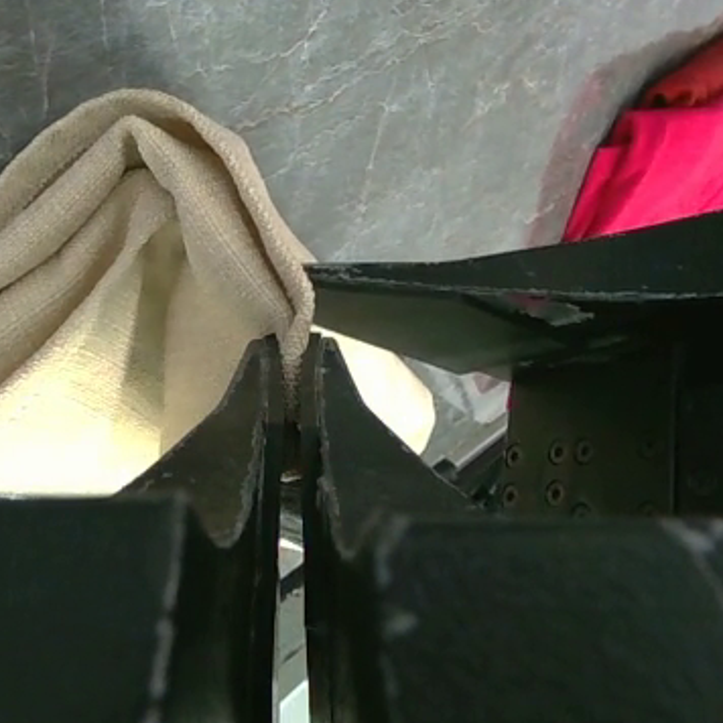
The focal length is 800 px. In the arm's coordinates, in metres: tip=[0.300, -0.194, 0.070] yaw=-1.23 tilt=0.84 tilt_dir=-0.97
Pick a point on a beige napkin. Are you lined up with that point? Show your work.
Beige napkin: at (82, 321)
Spot straight below the gripper: (222, 303)
Offset right in the image ~ -0.020 m
Offset up in the image ~ -0.003 m
Image right, in the arm's axes = (cos(yaw), sin(yaw)) = (cos(-1.23), sin(-1.23)) = (0.334, -0.942)
Image up, in the arm's axes = (-sin(yaw), cos(yaw)) = (0.942, 0.334)
Move = offset right * image right + offset up * image up = -0.020 * (0.334, -0.942) + (-0.003) * (0.942, 0.334) = (-0.010, 0.018) m
Target = tip + move = (0.300, -0.194) + (-0.010, 0.018) = (0.290, -0.176) m
Distance to move = sqrt((-0.010)**2 + 0.018**2) = 0.021 m
Lined up (within 0.02 m)? 0.021 >= 0.02, so no
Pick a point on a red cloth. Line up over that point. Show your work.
Red cloth: at (669, 163)
Spot straight below the gripper: (222, 303)
Offset right in the image ~ 0.348 m
Offset up in the image ~ -0.138 m (measured in the arm's xy plane; from this camera angle, the point appears above the landing spot)
Image right, in the arm's axes = (cos(yaw), sin(yaw)) = (cos(-1.23), sin(-1.23)) = (0.334, -0.942)
Image up, in the arm's axes = (-sin(yaw), cos(yaw)) = (0.942, 0.334)
Move = offset right * image right + offset up * image up = 0.348 * (0.334, -0.942) + (-0.138) * (0.942, 0.334) = (-0.014, -0.374) m
Target = tip + move = (0.300, -0.194) + (-0.014, -0.374) = (0.286, -0.568) m
Distance to move = sqrt((-0.014)**2 + (-0.374)**2) = 0.374 m
Lined up before moving (within 0.02 m)? 0.374 >= 0.02, so no
